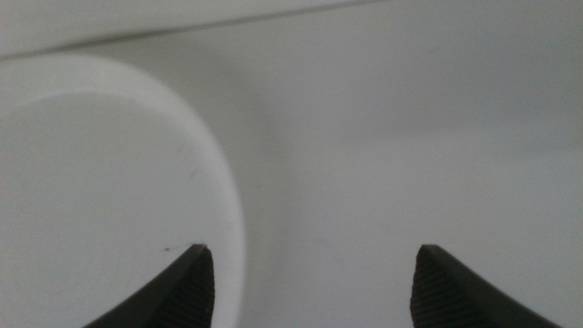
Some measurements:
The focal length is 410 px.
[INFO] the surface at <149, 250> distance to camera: 18.9 centimeters
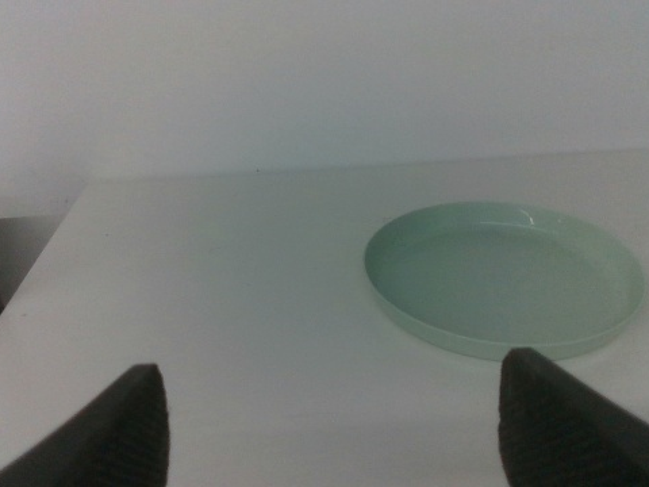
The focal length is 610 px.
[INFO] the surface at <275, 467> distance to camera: 30.1 centimeters
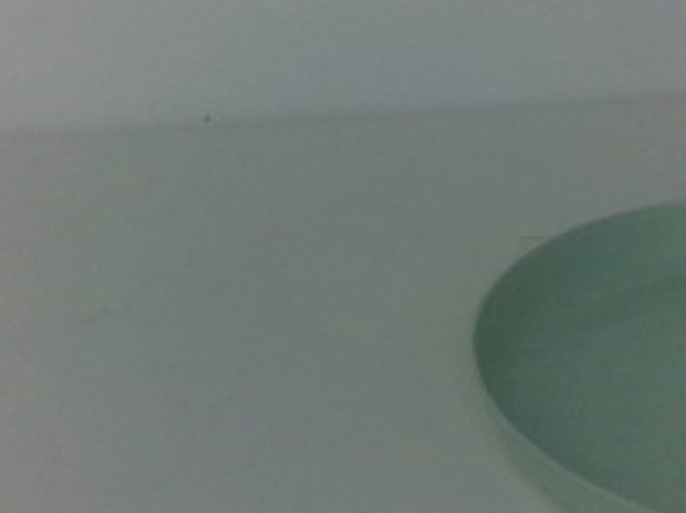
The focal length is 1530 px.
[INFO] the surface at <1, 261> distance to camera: 53.6 centimeters
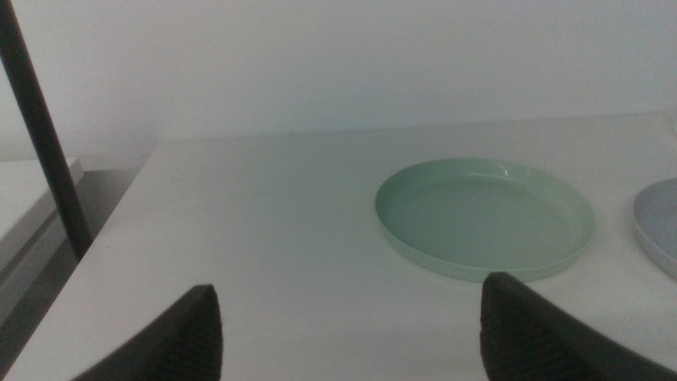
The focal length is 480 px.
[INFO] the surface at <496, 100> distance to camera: 61.9 centimeters
